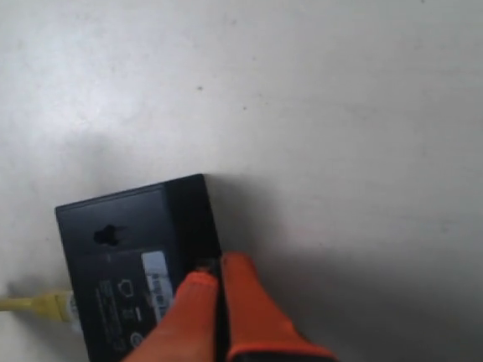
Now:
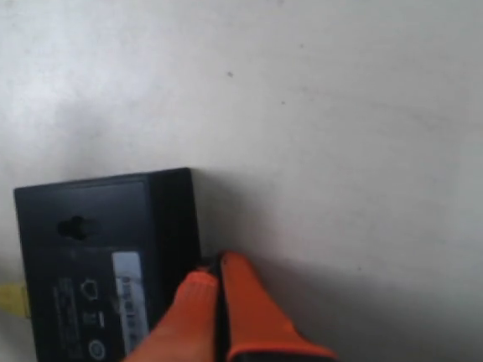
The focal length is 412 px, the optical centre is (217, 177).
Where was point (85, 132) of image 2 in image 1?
[91, 149]
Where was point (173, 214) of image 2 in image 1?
moved
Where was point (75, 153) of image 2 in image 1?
[85, 168]
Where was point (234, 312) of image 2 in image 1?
on the gripper
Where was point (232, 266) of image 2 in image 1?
on the gripper
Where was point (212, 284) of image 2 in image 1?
on the gripper
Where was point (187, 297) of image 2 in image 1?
on the gripper
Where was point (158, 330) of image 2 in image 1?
on the gripper
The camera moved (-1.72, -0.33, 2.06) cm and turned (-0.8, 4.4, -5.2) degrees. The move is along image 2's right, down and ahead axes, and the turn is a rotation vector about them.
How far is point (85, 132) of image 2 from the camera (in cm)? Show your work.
In image 1: (91, 149)
Lens distortion: small
Without the rotation = (91, 149) rotated by (0.8, -4.4, 5.2) degrees = (59, 129)
Disparity in x = 59 - 85 = -26 px
Pixels from centre = 59 - 217 = -158 px
Depth = (focal length * move right - pixels from centre * move ahead) / disparity = (412 * (-1.72) - (-158) * 2.06) / (-26) = (-708.64 - (-325.48)) / (-26) = -383.16 / (-26) = 14.7 cm
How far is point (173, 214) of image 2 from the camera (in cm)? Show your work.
In image 1: it moved, so can't triangulate
Estimated depth: about 11.6 cm
